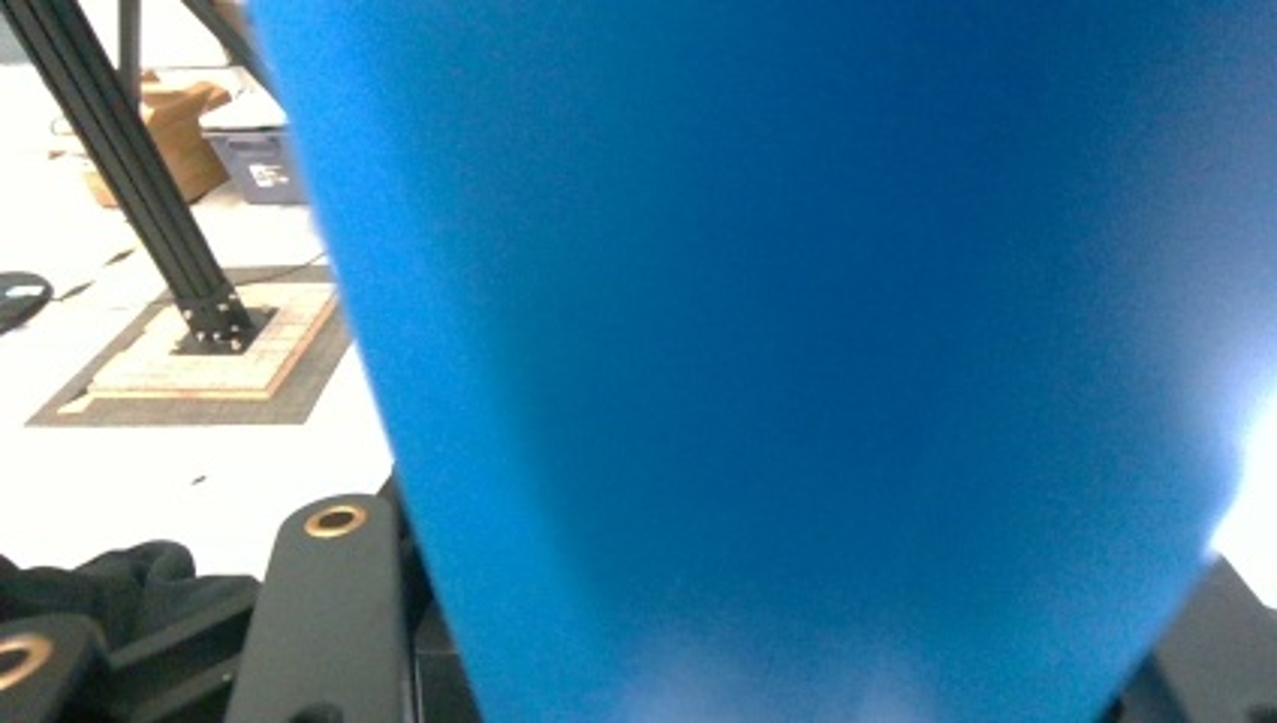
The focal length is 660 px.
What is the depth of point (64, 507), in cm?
125.4
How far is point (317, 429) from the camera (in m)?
1.389
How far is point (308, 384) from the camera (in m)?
1.515
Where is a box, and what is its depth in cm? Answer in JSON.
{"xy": [245, 128], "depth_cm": 229.1}
